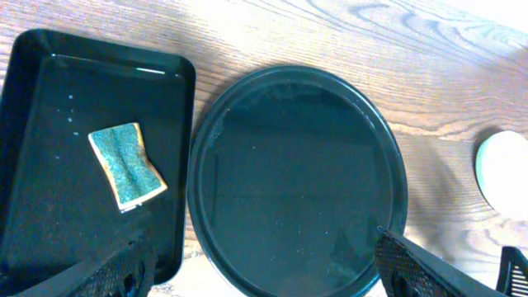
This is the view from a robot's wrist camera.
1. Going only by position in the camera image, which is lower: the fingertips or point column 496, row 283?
Point column 496, row 283.
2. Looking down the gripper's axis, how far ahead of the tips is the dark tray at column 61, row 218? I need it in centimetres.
15.7 centimetres.
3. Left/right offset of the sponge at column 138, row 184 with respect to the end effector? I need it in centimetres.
Left by 14.4 centimetres.
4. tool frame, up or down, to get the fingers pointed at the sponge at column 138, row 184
Down.
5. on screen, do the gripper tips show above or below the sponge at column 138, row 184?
Below.
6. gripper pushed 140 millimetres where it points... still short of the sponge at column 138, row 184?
Yes.
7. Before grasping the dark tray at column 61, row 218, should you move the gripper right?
No.
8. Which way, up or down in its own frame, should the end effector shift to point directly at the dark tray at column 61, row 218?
Down.
